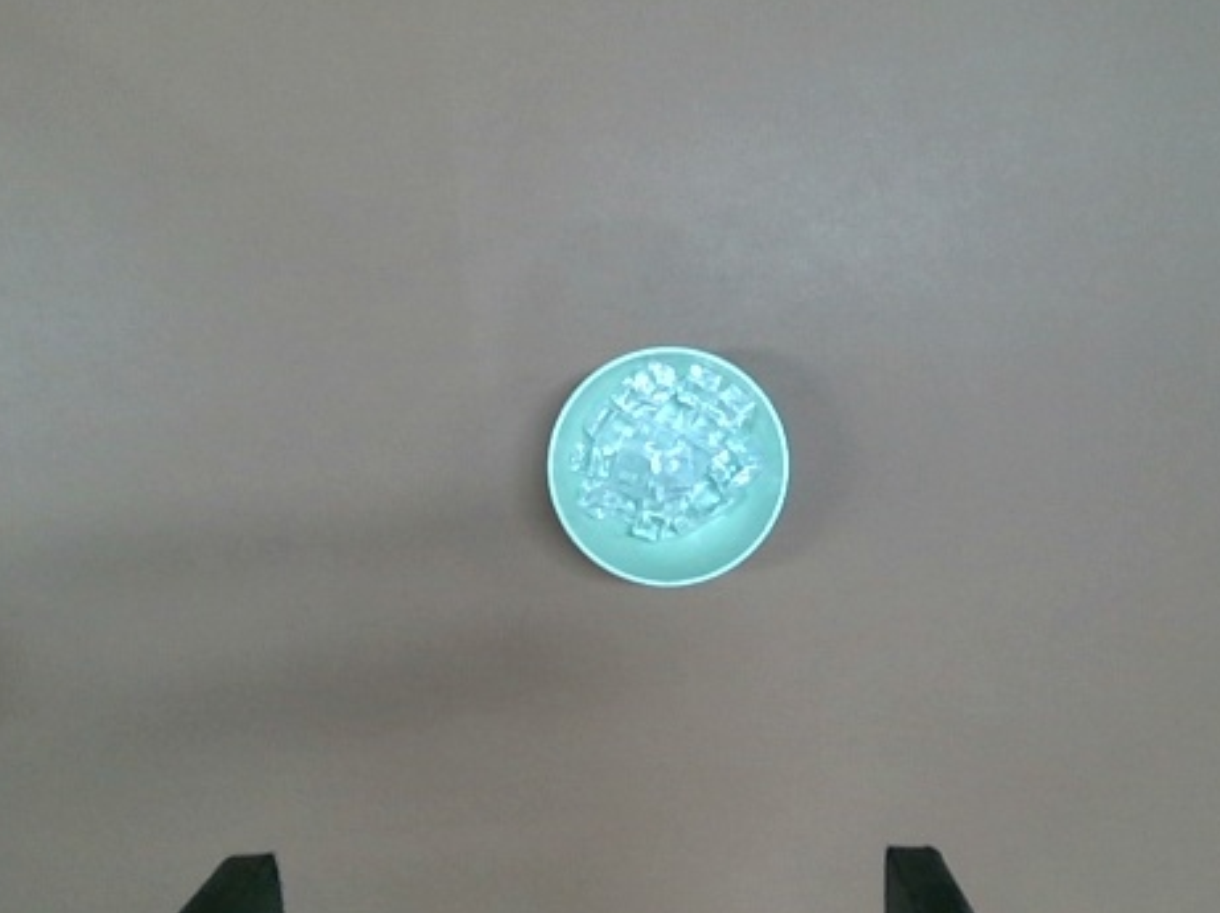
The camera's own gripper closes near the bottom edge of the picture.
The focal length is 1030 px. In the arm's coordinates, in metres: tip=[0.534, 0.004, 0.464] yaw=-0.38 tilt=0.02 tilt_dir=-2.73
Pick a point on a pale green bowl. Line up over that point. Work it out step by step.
Pale green bowl: at (684, 559)
Spot straight below the gripper: (639, 497)
Offset right in the image: about 0.025 m
Offset up in the image: about -0.036 m
Image right, in the arm's axes = (cos(yaw), sin(yaw)) = (cos(-0.38), sin(-0.38)) = (0.929, -0.371)
Image up, in the arm's axes = (-sin(yaw), cos(yaw)) = (0.371, 0.929)
Move = offset right * image right + offset up * image up = 0.025 * (0.929, -0.371) + (-0.036) * (0.371, 0.929) = (0.010, -0.043) m
Target = tip + move = (0.534, 0.004) + (0.010, -0.043) = (0.544, -0.039) m
Length of the move = sqrt(0.010^2 + (-0.043)^2) = 0.044 m
Lined up before moving (within 0.02 m)? 0.044 >= 0.02, so no
